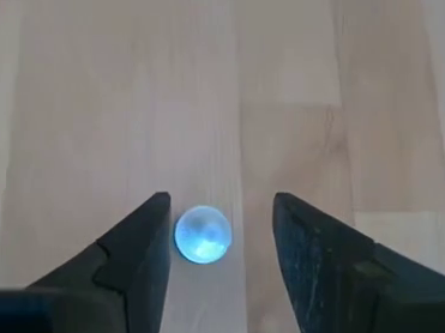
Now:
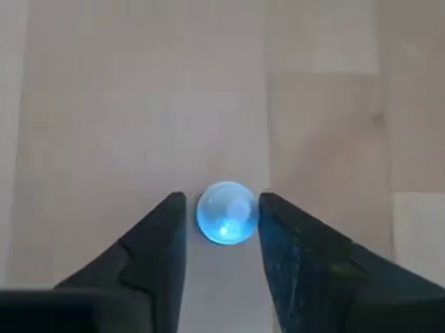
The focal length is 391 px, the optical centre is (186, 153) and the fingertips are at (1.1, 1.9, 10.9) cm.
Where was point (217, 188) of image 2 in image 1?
[193, 212]
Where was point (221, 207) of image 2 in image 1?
[197, 229]
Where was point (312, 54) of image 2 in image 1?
[279, 86]
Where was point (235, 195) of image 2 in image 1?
[210, 218]
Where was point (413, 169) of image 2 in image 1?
[373, 190]
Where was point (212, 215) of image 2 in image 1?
[189, 237]
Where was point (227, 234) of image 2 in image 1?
[202, 253]
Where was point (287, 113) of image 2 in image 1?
[256, 140]
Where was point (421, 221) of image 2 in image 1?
[383, 237]
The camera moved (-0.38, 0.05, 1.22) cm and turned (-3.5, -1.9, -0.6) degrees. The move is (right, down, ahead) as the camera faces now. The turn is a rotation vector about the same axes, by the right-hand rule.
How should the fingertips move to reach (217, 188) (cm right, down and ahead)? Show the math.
Match in image 1: (193, 212)
Lens distortion: small
Corrected for the turn = (193, 212) rotated by (3.5, 1.9, 0.6) degrees = (205, 188)
Shift in x = 205 - 217 = -12 px
Pixels from centre = 205 - 186 = 19 px
Depth = (focal length × move right - pixels from centre × move ahead) / shift = (391 × (-0.38) - 19 × 1.22) / (-12) = (-148.58 - 23.18) / (-12) = -171.76 / (-12) = 14.3 cm
Right of the camera = (x - centre x) × depth / focal length = (217 - 186) × 14.3 / 391 = 1.1 cm
Down from the camera = (y - centre y) × depth / focal length = (188 - 153) × 14.3 / 391 = 1.3 cm
Offset = (right, down, depth) - fingertips = (1.1, 1.3, 14.3) - (1.1, 1.9, 10.9) = (0.0, -0.6, 3.4) cm
Is that point where the fingertips would close? no
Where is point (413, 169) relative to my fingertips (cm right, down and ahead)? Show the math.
Match in image 1: (373, 190)
Lens distortion: small
Corrected for the turn = (373, 190) rotated by (3.5, 1.9, 0.6) degrees = (388, 168)
Shift in x = 388 - 413 = -25 px
Pixels from centre = 388 - 186 = 202 px
Depth = (focal length × move right - pixels from centre × move ahead) / shift = (391 × (-0.38) - 202 × 1.22) / (-25) = (-148.58 - 246.44) / (-25) = -395.02 / (-25) = 15.8 cm
Right of the camera = (x - centre x) × depth / focal length = (413 - 186) × 15.8 / 391 = 9.2 cm
Down from the camera = (y - centre y) × depth / focal length = (169 - 153) × 15.8 / 391 = 0.6 cm
Offset = (right, down, depth) - fingertips = (9.2, 0.6, 15.8) - (1.1, 1.9, 10.9) = (8.1, -1.3, 4.9) cm
Is that point where the fingertips would close? no
